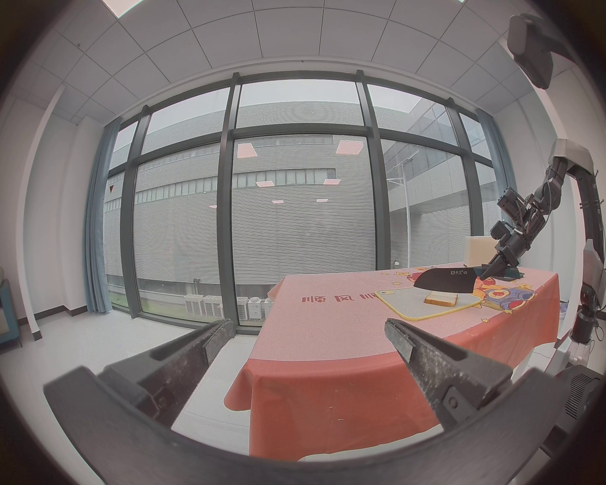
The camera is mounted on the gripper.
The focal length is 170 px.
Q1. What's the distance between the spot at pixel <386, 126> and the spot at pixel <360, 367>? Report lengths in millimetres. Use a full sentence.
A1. The straight-line distance between the spot at pixel <386, 126> and the spot at pixel <360, 367> is 2138 mm.

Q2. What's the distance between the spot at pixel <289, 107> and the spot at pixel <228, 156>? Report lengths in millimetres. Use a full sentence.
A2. The straight-line distance between the spot at pixel <289, 107> and the spot at pixel <228, 156> is 844 mm.

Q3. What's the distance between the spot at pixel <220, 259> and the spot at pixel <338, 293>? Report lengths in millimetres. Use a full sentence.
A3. The straight-line distance between the spot at pixel <220, 259> and the spot at pixel <338, 293> is 1208 mm.

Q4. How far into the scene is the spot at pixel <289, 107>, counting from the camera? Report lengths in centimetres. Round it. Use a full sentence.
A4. The z-distance from the camera to the spot at pixel <289, 107> is 147 cm.

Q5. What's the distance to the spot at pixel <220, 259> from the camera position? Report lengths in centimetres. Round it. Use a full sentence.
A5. The distance between the lens and the spot at pixel <220, 259> is 136 cm.

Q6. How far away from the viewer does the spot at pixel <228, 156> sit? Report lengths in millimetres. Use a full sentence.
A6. The range from the camera to the spot at pixel <228, 156> is 1400 mm.

